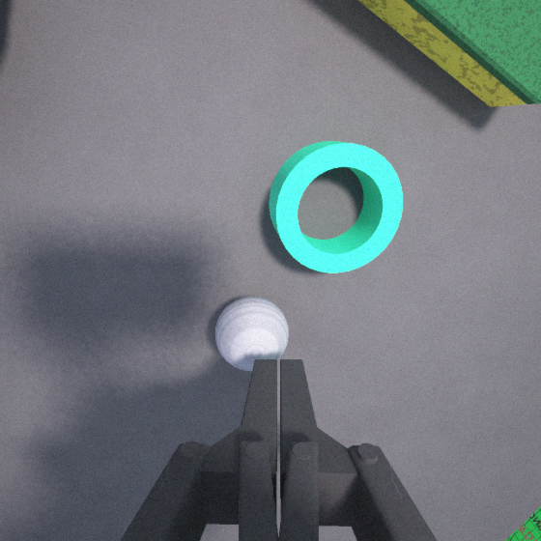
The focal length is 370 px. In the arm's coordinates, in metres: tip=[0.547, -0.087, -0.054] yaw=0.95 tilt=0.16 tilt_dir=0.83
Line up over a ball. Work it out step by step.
Ball: at (251, 331)
Where the gripper would land: (272, 355)
Gap right in the image: about -0.008 m
Gap up in the image: about 0.011 m
Image right, in the arm's axes = (cos(yaw), sin(yaw)) = (cos(0.95), sin(0.95)) = (0.582, 0.813)
Image up, in the arm's axes = (-sin(yaw), cos(yaw)) = (-0.813, 0.582)
Move = gap right * image right + gap up * image up = -0.008 * (0.582, 0.813) + 0.011 * (-0.813, 0.582) = (-0.014, 0.000) m
Goal = tip + move = (0.547, -0.087) + (-0.014, 0.000) = (0.533, -0.087) m
Length of the move = sqrt((-0.014)^2 + 0.000^2) = 0.014 m
Lined up to begin with (within 0.02 m)? 0.014 < 0.02, so yes
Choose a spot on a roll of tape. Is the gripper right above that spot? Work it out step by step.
Roll of tape: at (370, 218)
Where the gripper would land: (272, 355)
Gap right in the image: about 0.042 m
Gap up in the image: about 0.048 m
Image right, in the arm's axes = (cos(yaw), sin(yaw)) = (cos(0.95), sin(0.95)) = (0.582, 0.813)
Image up, in the arm's axes = (-sin(yaw), cos(yaw)) = (-0.813, 0.582)
Move = gap right * image right + gap up * image up = 0.042 * (0.582, 0.813) + 0.048 * (-0.813, 0.582) = (-0.015, 0.062) m
Goal = tip + move = (0.547, -0.087) + (-0.015, 0.062) = (0.532, -0.025) m
Length of the move = sqrt((-0.015)^2 + 0.062^2) = 0.064 m
Lined up (within 0.02 m)? 0.064 >= 0.02, so no
